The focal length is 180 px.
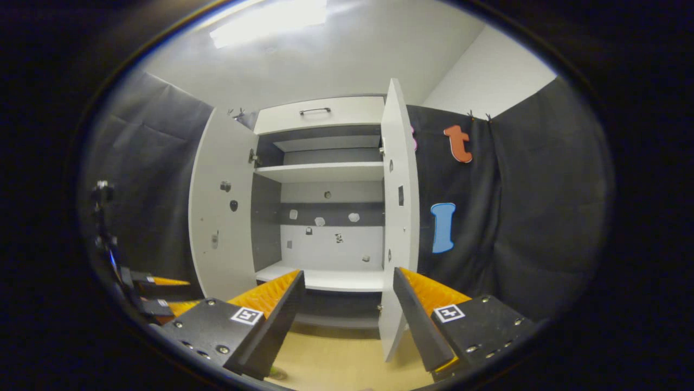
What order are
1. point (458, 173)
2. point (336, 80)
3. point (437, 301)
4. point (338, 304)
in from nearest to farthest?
point (437, 301) → point (338, 304) → point (458, 173) → point (336, 80)

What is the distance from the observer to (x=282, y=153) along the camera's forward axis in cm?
82.8

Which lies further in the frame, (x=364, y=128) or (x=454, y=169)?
(x=454, y=169)

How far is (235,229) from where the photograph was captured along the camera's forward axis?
0.445 metres

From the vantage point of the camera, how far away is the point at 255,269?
0.555 meters

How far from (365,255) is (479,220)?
0.712m

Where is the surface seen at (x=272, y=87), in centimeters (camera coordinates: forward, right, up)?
(161.5, -95.2, 161.6)

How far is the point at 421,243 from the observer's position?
32.69 inches

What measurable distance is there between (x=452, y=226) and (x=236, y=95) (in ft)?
9.118

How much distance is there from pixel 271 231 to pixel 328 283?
0.362 meters

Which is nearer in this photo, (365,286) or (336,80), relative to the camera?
(365,286)

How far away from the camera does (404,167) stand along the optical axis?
0.285 meters

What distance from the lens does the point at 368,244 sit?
79.8 centimetres

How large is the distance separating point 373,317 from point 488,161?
120.3 centimetres

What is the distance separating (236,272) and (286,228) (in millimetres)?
421

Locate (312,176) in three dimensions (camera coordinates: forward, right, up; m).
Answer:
(0.700, -0.149, 0.107)

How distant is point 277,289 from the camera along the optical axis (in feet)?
0.344

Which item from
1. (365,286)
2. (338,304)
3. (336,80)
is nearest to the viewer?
(365,286)

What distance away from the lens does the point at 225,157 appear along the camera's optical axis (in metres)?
0.392

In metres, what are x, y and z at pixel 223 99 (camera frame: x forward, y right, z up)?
(1.513, -1.687, 1.535)

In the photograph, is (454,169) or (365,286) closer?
(365,286)

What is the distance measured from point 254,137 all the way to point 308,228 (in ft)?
1.752

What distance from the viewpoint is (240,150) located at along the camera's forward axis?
462 mm
